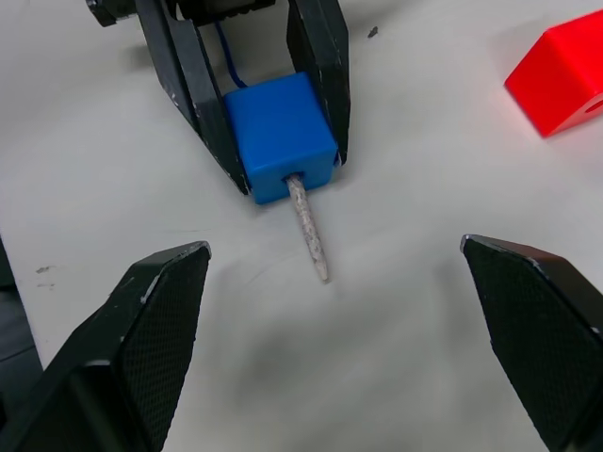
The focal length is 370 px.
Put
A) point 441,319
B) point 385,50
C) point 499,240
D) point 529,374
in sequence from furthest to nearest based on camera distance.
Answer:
point 385,50
point 441,319
point 499,240
point 529,374

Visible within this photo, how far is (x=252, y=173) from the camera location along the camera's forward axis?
109 mm

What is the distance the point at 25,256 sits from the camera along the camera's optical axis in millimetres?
127

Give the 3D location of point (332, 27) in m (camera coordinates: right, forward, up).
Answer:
(0.009, 0.110, 0.059)

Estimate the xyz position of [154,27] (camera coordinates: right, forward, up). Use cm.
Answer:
(-4.3, 10.6, 5.7)

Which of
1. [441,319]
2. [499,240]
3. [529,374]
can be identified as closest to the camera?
[529,374]

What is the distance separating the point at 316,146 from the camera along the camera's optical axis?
10.9 cm

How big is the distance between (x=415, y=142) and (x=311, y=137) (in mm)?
53

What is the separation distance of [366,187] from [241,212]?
0.046 meters

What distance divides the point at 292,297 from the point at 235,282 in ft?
0.065

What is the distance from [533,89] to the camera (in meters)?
0.141

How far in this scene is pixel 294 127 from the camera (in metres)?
0.111

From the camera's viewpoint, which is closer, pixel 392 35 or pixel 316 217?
pixel 316 217

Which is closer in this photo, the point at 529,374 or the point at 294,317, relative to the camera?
the point at 529,374

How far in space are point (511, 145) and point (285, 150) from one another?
0.095 m

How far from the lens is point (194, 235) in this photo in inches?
5.05

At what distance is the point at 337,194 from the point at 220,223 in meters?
0.043

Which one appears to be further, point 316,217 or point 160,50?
point 316,217

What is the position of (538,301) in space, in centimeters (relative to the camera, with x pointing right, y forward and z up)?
(4.5, 7.0, -1.5)

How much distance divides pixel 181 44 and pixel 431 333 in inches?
4.52

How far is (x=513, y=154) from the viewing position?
0.143 m

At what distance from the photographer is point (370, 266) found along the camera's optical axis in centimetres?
12.5

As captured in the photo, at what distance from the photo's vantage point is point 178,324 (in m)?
0.078
